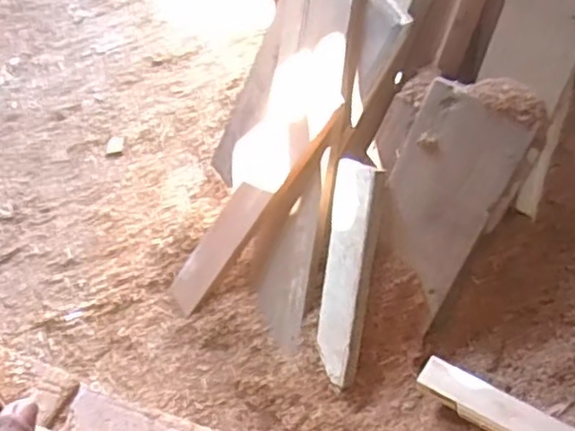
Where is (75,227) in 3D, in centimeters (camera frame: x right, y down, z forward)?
(-50.7, 3.3, 170.1)

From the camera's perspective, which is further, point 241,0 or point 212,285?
point 241,0

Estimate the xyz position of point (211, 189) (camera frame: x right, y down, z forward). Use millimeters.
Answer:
(-179, -61, 1673)

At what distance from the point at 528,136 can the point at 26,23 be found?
1658 mm

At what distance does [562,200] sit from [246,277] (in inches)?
25.55

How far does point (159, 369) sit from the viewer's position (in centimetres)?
146.1

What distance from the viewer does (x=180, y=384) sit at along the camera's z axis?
1.437 metres

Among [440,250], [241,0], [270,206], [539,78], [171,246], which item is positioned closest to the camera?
[539,78]

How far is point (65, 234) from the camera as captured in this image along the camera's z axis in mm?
1693

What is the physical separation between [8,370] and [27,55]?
58.91 inches

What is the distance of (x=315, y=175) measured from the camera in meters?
1.305

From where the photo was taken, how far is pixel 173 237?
158.3cm

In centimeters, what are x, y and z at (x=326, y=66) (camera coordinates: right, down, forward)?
(7.6, -27.3, 128.9)

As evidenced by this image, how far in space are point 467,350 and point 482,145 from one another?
1.344ft

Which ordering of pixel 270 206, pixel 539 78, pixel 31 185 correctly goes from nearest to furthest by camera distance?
pixel 539 78, pixel 270 206, pixel 31 185

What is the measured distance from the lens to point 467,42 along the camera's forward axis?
1.181 meters

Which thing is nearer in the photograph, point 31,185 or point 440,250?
point 440,250

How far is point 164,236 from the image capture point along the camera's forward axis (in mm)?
1596

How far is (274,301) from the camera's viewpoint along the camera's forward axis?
1382 millimetres

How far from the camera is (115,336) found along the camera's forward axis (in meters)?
1.516

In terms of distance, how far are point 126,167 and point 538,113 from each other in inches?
41.97

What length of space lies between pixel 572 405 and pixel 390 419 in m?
0.329

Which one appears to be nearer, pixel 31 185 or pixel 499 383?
pixel 499 383
